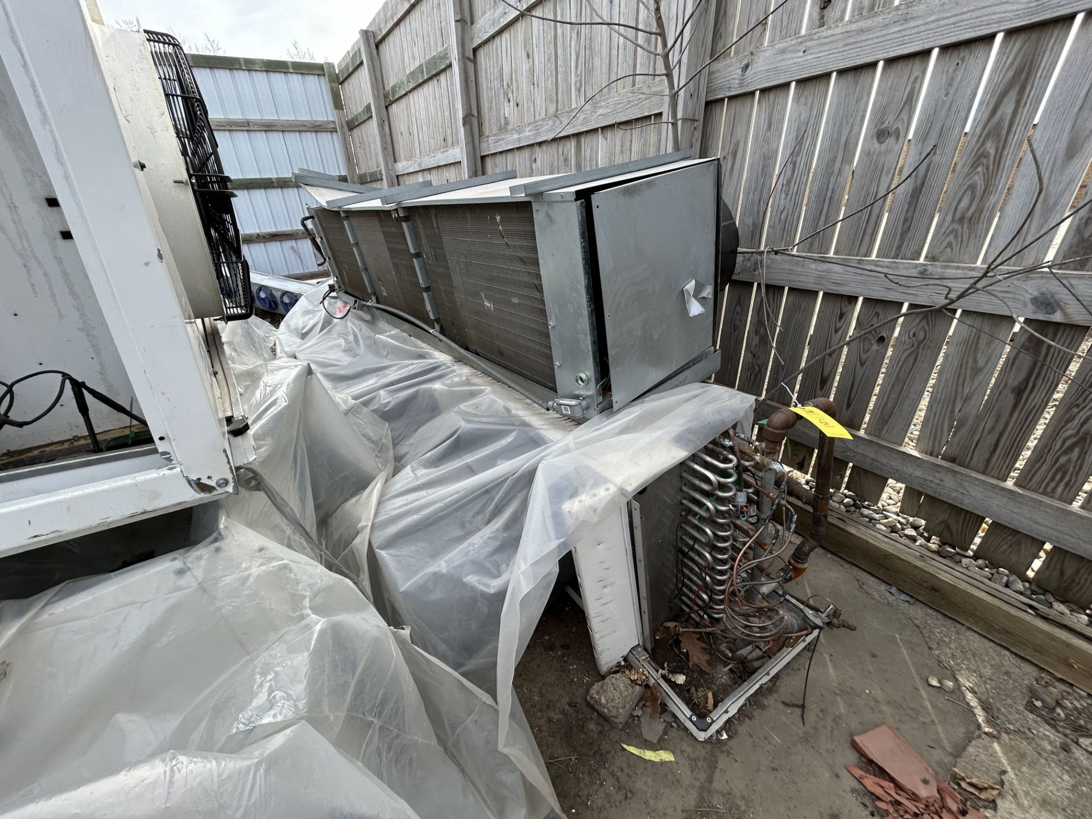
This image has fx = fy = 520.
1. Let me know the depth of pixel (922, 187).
roughly 121.1 centimetres
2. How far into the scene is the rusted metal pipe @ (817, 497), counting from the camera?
roughly 125.2 centimetres
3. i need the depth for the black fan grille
roughly 109.7 centimetres
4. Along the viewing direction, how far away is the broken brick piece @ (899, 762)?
roughly 108.1 centimetres
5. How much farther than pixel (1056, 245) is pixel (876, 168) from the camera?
roughly 18.2 centimetres
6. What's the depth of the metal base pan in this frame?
roughly 118.1 centimetres
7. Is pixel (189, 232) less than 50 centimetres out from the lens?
nope
